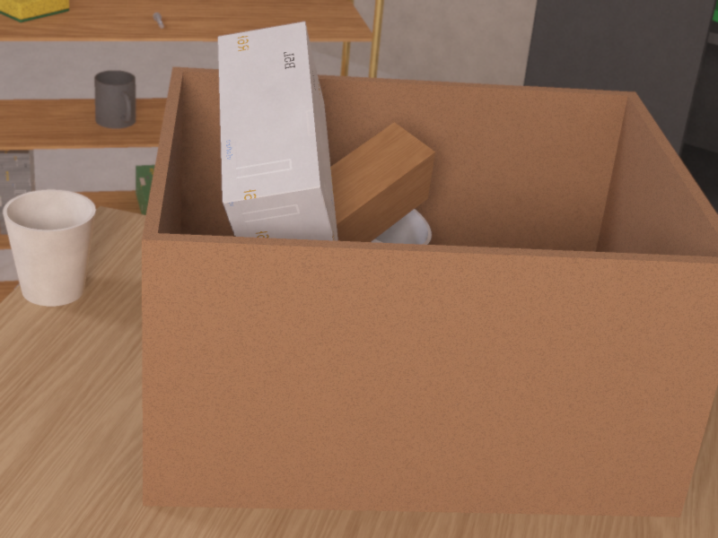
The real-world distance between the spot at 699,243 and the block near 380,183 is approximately 10 inches.
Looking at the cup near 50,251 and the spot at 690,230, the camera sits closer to the spot at 690,230.
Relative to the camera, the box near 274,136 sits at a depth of 34 inches.
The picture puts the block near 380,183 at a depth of 38 inches.
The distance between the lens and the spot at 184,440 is 34 inches.
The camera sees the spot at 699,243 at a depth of 35 inches.
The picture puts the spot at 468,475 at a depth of 35 inches.
